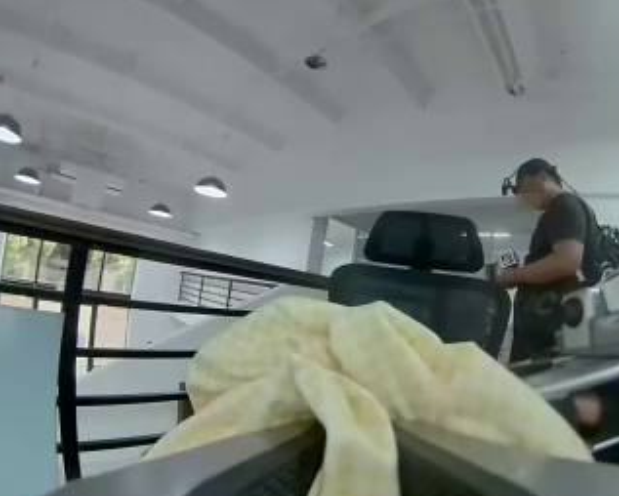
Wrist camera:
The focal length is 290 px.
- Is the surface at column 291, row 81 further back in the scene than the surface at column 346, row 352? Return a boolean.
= True
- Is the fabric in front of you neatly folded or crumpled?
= It's crumpled.
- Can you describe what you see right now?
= I see a crumpled pale yellow cloth close in front of me, with a black office chair, a dark metal railing and a person in dark clothes and a cap behind it in a bright white room with hanging lamps.
